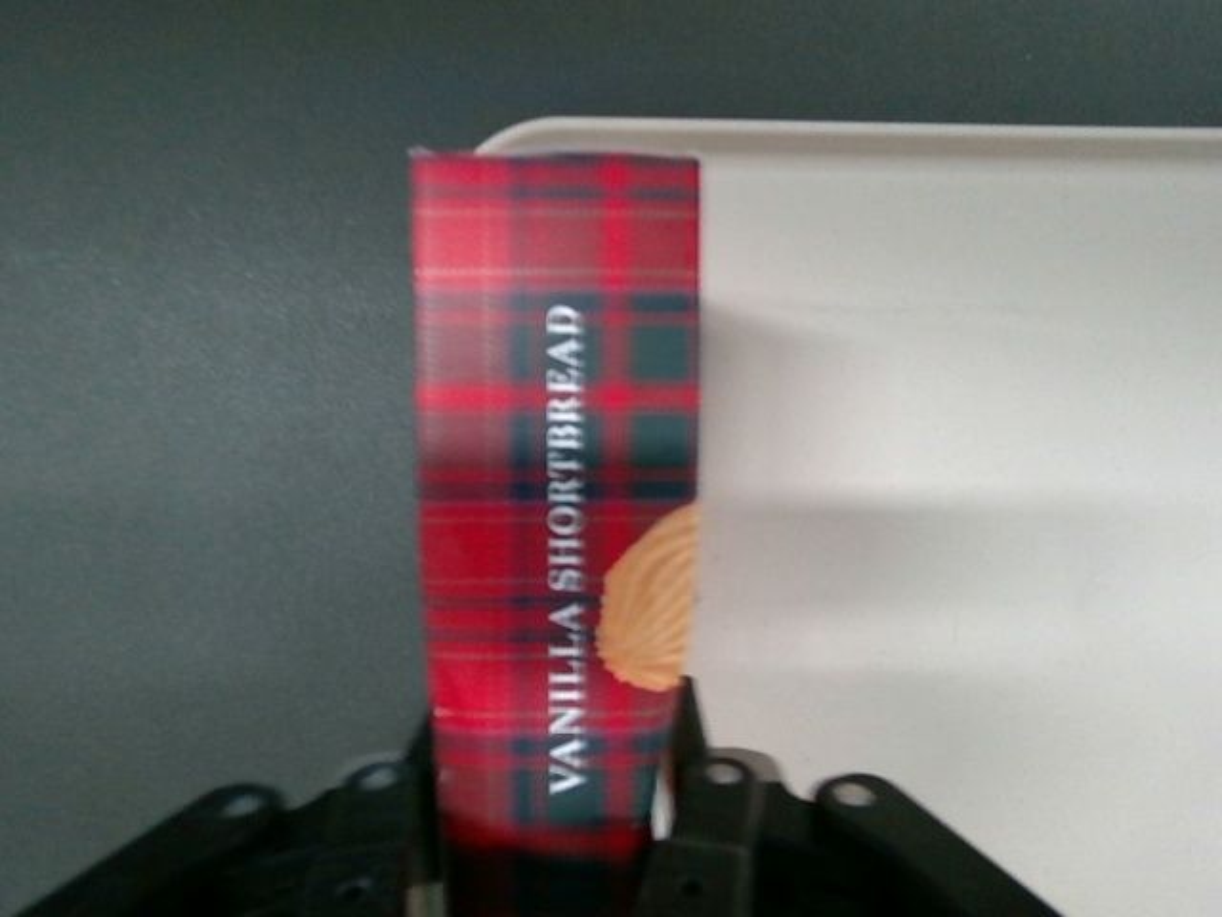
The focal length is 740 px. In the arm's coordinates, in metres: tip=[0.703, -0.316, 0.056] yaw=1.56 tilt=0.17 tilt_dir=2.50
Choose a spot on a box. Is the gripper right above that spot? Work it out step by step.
Box: at (554, 480)
Spot straight below the gripper: (561, 705)
Offset right in the picture ≈ -0.002 m
Offset up in the picture ≈ 0.053 m
Picture right, in the arm's axes = (cos(yaw), sin(yaw)) = (cos(1.56), sin(1.56)) = (0.011, 1.000)
Picture up, in the arm's axes = (-sin(yaw), cos(yaw)) = (-1.000, 0.011)
Move = offset right × picture right + offset up × picture up = -0.002 × (0.011, 1.000) + 0.053 × (-1.000, 0.011) = (-0.053, -0.001) m
New position = tip + move = (0.703, -0.316) + (-0.053, -0.001) = (0.650, -0.317) m
Length of the move = √((-0.053)² + (-0.001)²) = 0.053 m
Lined up (within 0.02 m)? 0.053 ≥ 0.02, so no
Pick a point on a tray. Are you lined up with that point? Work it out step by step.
Tray: at (957, 480)
Spot straight below the gripper: (561, 705)
Offset right in the picture ≈ 0.120 m
Offset up in the picture ≈ 0.046 m
Picture right, in the arm's axes = (cos(yaw), sin(yaw)) = (cos(1.56), sin(1.56)) = (0.011, 1.000)
Picture up, in the arm's axes = (-sin(yaw), cos(yaw)) = (-1.000, 0.011)
Move = offset right × picture right + offset up × picture up = 0.120 × (0.011, 1.000) + 0.046 × (-1.000, 0.011) = (-0.045, 0.121) m
New position = tip + move = (0.703, -0.316) + (-0.045, 0.121) = (0.658, -0.195) m
Length of the move = √((-0.045)² + 0.121²) = 0.129 m
Lined up (within 0.02 m)? 0.129 ≥ 0.02, so no
